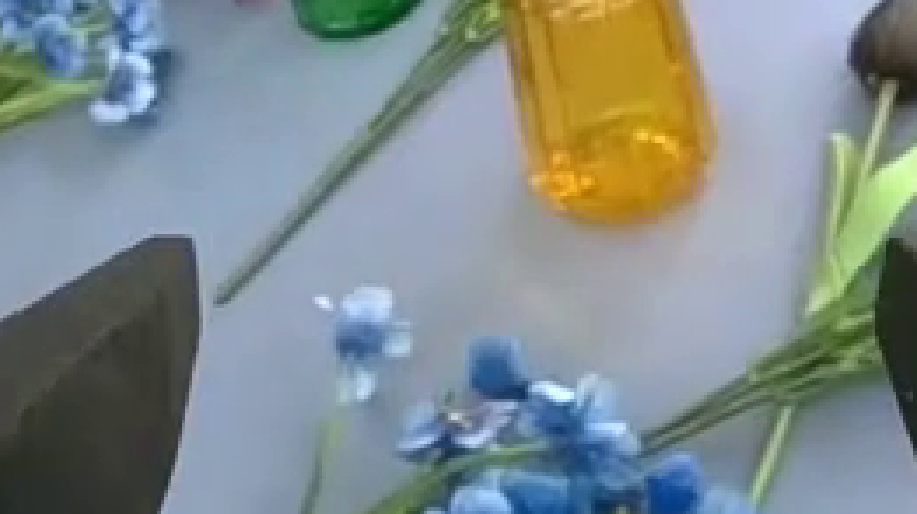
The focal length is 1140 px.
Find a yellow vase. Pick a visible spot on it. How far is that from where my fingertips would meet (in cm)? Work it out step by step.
Where the fingertips would meet: at (571, 292), depth ≈ 10.9 cm
Yellow vase: at (617, 124), depth ≈ 36.2 cm
Forward = object depth - fingertip depth = 36.2 - 10.9 = 25.3 cm
Right of the fingertips ≈ 3.9 cm
Down from the fingertips ≈ -1.0 cm
Total distance = √(forward² + right² + down²) = √(25.3² + 3.9² + (-1.0)²) = 25.6 cm
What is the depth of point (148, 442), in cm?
9.1
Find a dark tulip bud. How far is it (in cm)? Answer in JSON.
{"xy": [904, 36], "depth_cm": 38.5}
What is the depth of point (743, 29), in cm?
45.0
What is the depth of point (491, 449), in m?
0.316
